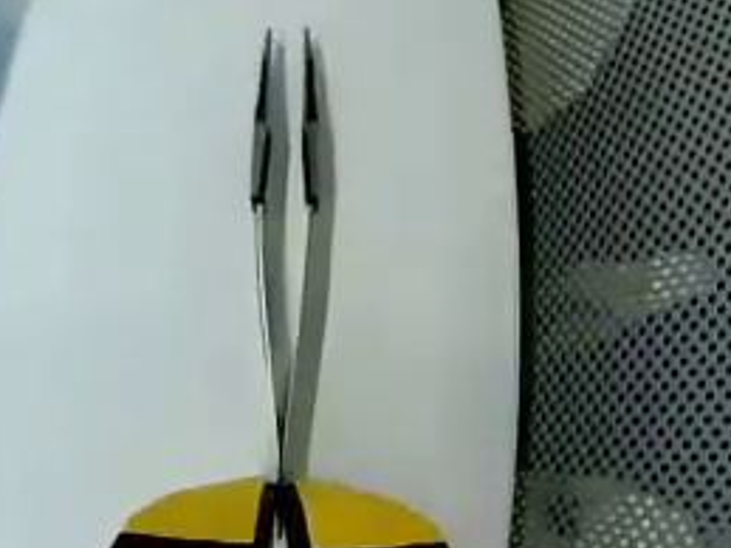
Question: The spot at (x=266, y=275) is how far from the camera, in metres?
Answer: 0.136 m.

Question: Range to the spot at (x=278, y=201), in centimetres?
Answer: 13.8 cm.

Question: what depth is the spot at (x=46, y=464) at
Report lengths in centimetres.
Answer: 12.1 cm.

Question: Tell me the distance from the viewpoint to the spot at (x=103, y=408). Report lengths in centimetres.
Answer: 12.6 cm.

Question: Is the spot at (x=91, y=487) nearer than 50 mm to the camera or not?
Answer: No.

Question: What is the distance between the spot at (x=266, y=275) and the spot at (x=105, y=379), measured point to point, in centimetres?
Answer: 4.5 cm.

